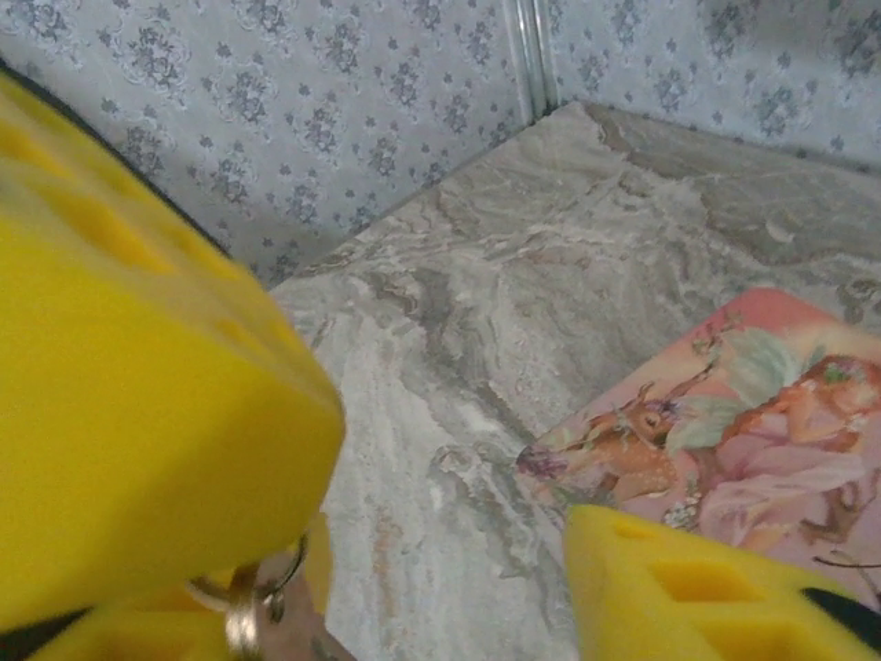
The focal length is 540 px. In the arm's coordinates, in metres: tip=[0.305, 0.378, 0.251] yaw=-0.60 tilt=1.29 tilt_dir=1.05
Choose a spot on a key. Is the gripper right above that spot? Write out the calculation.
Key: pixel (248, 623)
Spot straight below the gripper: (448, 534)
Offset right in the picture ≈ -0.016 m
Offset up in the picture ≈ -0.023 m
Picture right, in the arm's axes = (cos(yaw), sin(yaw)) = (cos(-0.60), sin(-0.60)) = (0.825, -0.565)
Picture up, in the arm's axes = (-sin(yaw), cos(yaw)) = (0.565, 0.825)
Move = offset right × picture right + offset up × picture up = -0.016 × (0.825, -0.565) + (-0.023) × (0.565, 0.825) = (-0.026, -0.010) m
New position = tip + move = (0.305, 0.378) + (-0.026, -0.010) = (0.279, 0.368) m
Length of the move = √((-0.026)² + (-0.010)²) = 0.028 m
Lined up (within 0.02 m)? 0.028 ≥ 0.02, so no
